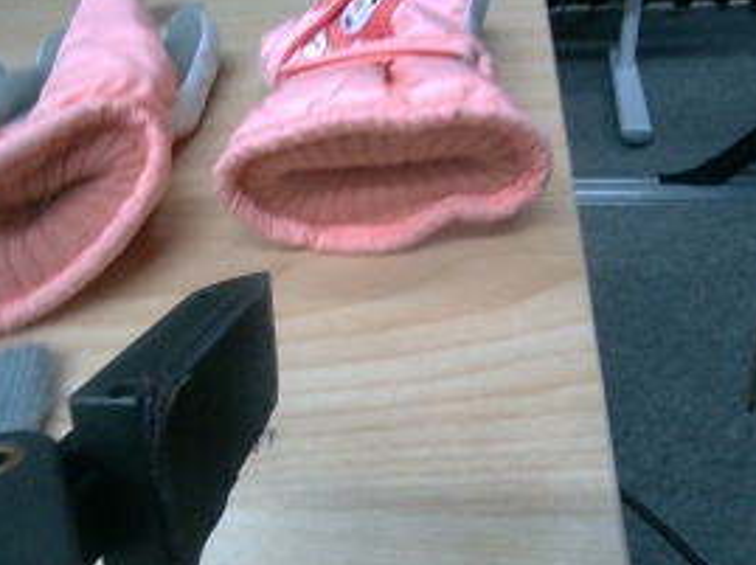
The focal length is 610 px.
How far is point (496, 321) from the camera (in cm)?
17.5
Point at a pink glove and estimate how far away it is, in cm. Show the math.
Pixel: (383, 147)
Opposite edges: (216, 166), (496, 83)
Size in the image = sqrt((496 - 216)^2 + (166 - 83)^2) = 292 px
True size: about 8.4 cm
Depth = focal length * true size / size in the image = 610 * 8.4 / 292 = 17.5 cm
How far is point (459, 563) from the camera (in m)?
0.13
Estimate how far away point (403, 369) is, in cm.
16.5
